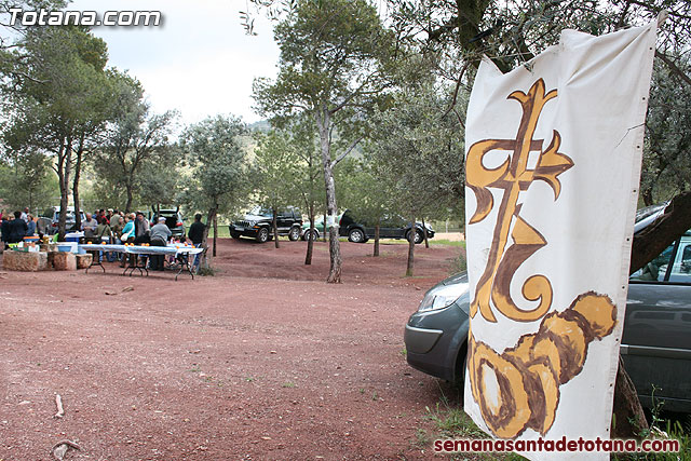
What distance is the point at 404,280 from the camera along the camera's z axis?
63.7 ft

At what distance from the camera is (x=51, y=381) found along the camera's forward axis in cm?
493

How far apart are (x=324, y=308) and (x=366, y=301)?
65.0 inches

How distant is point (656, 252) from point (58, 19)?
17.4 metres

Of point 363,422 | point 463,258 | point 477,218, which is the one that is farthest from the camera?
point 463,258

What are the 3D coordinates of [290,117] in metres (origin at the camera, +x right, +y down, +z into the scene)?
(-1.78, -3.69, 18.02)

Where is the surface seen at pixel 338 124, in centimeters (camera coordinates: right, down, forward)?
(-23, -354, 1848)

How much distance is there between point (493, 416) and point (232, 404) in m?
2.31

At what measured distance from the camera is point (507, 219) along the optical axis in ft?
10.5

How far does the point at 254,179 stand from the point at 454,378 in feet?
58.9

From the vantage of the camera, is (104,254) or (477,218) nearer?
(477,218)

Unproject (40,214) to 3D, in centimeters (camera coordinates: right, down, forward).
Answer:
(-2248, -119, 4075)

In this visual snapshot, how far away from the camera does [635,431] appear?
3.56 m

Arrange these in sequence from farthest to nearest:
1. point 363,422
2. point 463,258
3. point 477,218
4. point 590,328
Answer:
point 463,258 → point 363,422 → point 477,218 → point 590,328

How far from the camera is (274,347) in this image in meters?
7.18

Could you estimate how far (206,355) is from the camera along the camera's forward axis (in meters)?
6.43

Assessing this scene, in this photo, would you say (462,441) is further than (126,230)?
No

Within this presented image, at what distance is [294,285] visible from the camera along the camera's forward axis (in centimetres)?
1499

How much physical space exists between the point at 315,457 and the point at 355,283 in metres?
14.5

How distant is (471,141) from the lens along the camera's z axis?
358cm

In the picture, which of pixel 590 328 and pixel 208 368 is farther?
pixel 208 368

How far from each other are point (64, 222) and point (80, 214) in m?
6.33

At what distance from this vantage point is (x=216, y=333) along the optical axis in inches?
317
